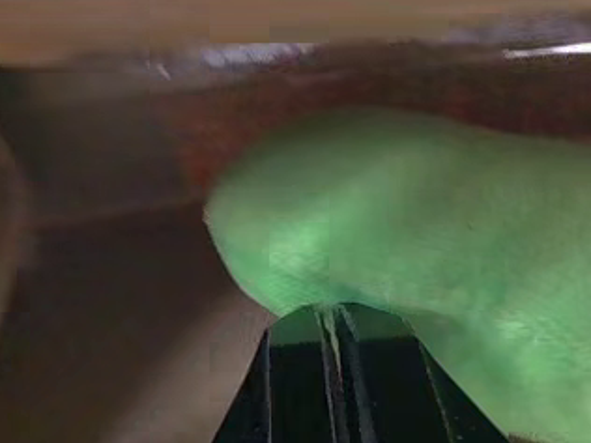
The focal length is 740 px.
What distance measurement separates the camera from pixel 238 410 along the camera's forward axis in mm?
76

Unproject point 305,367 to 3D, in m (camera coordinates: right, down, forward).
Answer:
(0.001, 0.016, 0.081)

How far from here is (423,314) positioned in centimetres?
10.0

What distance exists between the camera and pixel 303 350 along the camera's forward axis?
85 millimetres

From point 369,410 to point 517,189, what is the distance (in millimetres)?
48

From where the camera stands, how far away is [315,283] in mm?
105

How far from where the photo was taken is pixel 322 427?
0.232 feet

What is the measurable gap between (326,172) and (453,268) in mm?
24

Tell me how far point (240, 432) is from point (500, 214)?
0.167 feet

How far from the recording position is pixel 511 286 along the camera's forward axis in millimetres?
98

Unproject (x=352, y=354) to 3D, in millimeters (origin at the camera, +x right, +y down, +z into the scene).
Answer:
(6, 15, 83)

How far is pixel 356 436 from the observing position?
7.2 centimetres

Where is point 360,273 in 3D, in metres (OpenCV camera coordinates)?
(0.009, 0.007, 0.102)

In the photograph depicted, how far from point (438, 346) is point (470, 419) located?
28 mm

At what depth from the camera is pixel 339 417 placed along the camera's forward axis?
0.074 metres

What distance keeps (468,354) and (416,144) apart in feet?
0.105

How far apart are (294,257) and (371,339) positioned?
23 millimetres

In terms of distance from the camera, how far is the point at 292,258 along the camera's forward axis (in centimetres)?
10.6
